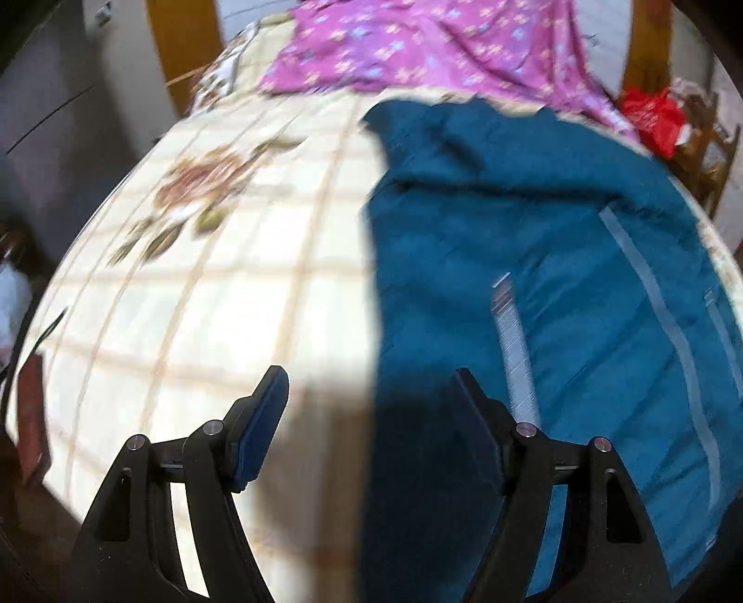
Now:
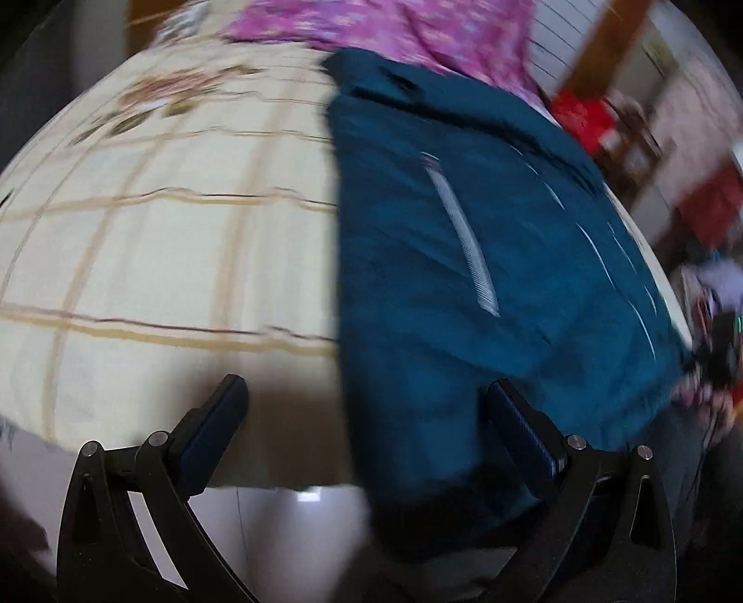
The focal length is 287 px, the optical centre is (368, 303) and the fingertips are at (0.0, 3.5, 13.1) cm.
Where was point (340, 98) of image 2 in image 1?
[382, 198]
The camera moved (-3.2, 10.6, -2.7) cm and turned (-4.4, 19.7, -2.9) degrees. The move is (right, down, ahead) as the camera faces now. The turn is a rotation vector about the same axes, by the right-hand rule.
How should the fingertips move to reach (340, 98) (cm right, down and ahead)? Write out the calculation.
In image 1: (382, 198)
Lens distortion: too large to triangulate
Depth ≈ 23.4 cm
Right of the camera ≈ -2.8 cm
Down from the camera ≈ -20.7 cm
Offset = (right, down, depth) - fingertips = (-2.8, -20.7, 23.4) - (0.0, 3.5, 13.1) = (-2.8, -24.2, 10.3) cm
Would closing now pinch that exact spot? no
